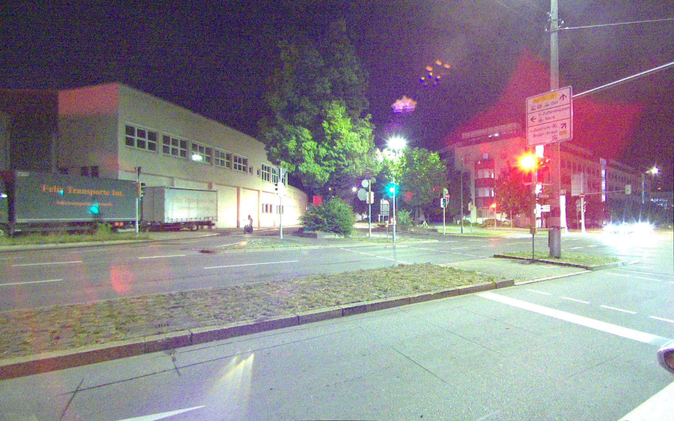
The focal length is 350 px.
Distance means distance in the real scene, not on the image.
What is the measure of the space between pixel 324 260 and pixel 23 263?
8289 mm

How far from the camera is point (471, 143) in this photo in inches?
2797

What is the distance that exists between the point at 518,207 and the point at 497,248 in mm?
50500

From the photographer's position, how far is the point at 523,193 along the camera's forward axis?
6178 centimetres

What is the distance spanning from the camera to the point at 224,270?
338 inches

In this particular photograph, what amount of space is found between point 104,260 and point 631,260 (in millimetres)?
17084

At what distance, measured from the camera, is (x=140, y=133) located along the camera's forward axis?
34038 mm

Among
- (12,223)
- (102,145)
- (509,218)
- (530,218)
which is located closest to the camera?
(12,223)

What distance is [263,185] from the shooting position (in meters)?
50.0

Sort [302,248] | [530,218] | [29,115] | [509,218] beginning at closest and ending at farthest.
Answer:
[302,248], [29,115], [509,218], [530,218]

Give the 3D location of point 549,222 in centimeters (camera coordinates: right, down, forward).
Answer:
(2248, 95, 3695)

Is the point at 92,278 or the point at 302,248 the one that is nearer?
the point at 92,278

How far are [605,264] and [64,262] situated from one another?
52.6ft

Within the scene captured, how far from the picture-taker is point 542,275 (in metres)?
8.58

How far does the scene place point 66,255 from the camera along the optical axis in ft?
37.1

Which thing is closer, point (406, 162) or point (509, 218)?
point (406, 162)

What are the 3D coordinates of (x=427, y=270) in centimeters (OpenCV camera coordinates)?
(203, 128, 802)

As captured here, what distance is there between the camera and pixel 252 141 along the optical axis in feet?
154

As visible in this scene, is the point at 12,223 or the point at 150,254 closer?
the point at 150,254

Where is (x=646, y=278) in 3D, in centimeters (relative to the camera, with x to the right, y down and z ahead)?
(763, 156, 860)

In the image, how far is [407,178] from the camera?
4049 centimetres

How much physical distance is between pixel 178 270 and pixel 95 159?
25824 millimetres

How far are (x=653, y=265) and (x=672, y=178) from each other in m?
48.7
